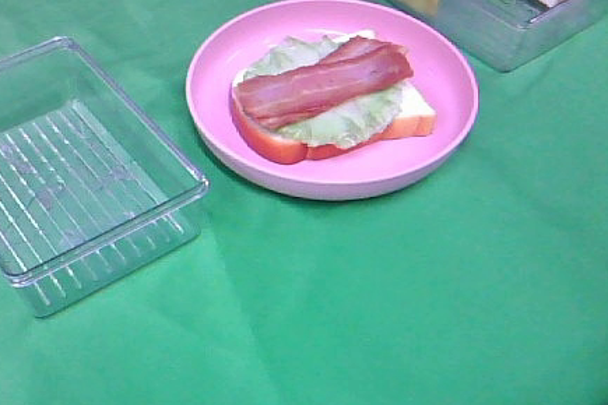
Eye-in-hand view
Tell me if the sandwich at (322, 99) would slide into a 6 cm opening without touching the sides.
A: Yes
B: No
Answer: B: No
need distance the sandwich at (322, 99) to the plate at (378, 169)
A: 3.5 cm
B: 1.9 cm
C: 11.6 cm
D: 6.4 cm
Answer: D: 6.4 cm
